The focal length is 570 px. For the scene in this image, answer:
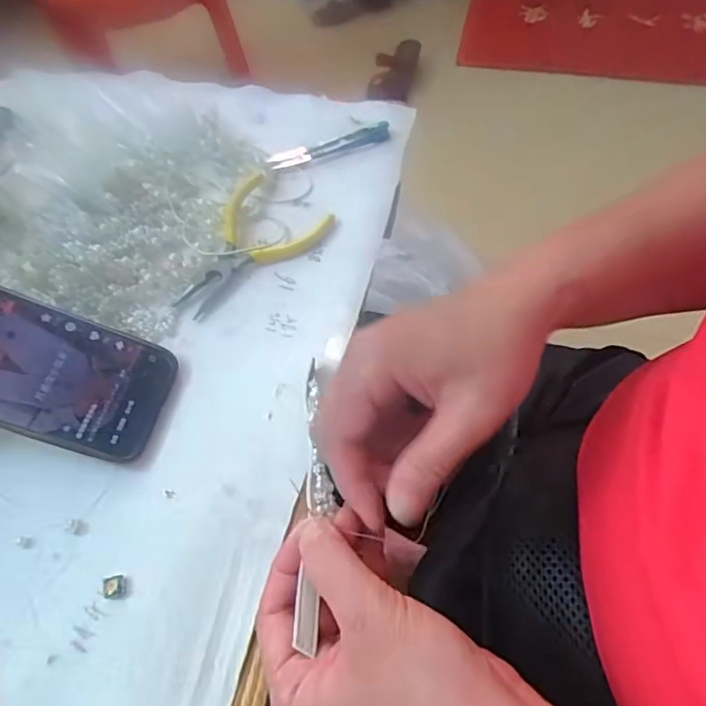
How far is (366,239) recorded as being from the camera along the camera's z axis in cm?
42.1

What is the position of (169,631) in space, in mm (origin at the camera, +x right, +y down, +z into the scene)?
(-90, 137, 280)

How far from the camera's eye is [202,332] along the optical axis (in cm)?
37.4

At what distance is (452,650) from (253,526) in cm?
14.0

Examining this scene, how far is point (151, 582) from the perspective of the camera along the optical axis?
0.29 metres

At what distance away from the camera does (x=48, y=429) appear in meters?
0.31

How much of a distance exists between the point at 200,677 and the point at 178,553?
6.1 centimetres

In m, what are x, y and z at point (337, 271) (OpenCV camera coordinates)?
(-0.011, -0.058, 0.400)

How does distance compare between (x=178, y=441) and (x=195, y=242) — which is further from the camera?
(x=195, y=242)

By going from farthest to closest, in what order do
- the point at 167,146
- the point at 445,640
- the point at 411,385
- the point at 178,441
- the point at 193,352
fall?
1. the point at 167,146
2. the point at 193,352
3. the point at 178,441
4. the point at 411,385
5. the point at 445,640

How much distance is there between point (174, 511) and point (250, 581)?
58mm

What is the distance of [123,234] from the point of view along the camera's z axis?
406 millimetres

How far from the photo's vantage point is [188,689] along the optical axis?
0.27 m

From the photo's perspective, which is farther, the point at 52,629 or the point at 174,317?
the point at 174,317

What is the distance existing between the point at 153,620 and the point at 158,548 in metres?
0.04

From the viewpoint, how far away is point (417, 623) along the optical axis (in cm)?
20.4

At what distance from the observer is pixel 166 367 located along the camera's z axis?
351 mm

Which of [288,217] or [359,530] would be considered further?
[288,217]

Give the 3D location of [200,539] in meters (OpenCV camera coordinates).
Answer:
(-0.081, 0.099, 0.303)

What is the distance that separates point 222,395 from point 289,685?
17.5 centimetres

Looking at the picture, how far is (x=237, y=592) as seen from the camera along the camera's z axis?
0.943ft

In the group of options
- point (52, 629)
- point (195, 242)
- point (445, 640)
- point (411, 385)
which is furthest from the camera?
point (195, 242)

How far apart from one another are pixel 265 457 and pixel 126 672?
12.2cm
